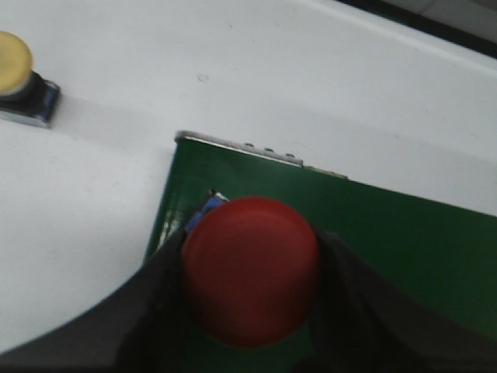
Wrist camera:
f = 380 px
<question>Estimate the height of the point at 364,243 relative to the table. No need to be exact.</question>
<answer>It's 68 mm up.</answer>
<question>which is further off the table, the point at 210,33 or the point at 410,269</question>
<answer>The point at 410,269 is higher.</answer>
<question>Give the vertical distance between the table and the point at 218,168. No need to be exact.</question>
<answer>Its height is 69 mm.</answer>
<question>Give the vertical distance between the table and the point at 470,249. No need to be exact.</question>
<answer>It's 67 mm up.</answer>
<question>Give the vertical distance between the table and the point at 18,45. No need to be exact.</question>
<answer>It's 72 mm up.</answer>
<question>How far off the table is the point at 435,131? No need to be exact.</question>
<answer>It's 0 mm up.</answer>
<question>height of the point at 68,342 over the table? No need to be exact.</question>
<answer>Its height is 215 mm.</answer>
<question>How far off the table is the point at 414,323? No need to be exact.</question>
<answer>Its height is 222 mm.</answer>
